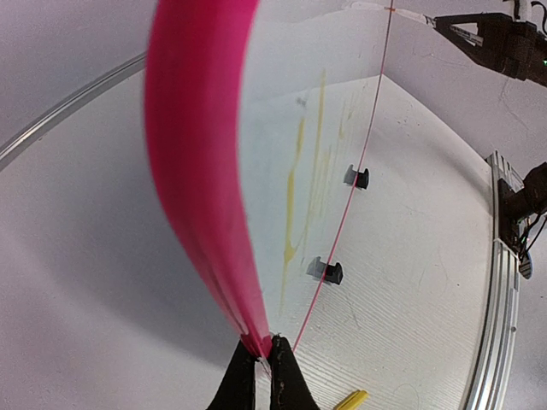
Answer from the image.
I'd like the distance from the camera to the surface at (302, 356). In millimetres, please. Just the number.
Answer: 272
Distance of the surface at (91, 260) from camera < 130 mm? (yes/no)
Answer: No
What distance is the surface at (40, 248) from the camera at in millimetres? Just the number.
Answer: 249
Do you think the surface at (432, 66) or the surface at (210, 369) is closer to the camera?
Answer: surface at (210, 369)
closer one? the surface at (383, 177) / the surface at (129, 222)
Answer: surface at (129, 222)
